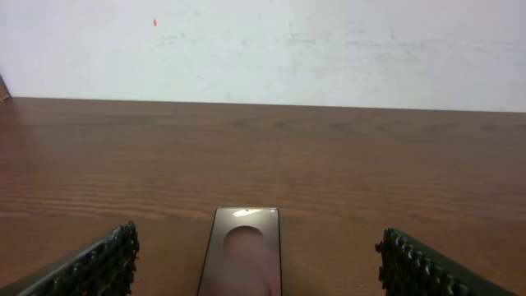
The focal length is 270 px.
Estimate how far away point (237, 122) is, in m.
0.54
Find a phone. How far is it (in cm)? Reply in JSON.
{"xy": [242, 266], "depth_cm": 27.1}
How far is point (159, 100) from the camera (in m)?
0.60
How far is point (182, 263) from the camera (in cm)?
27.0
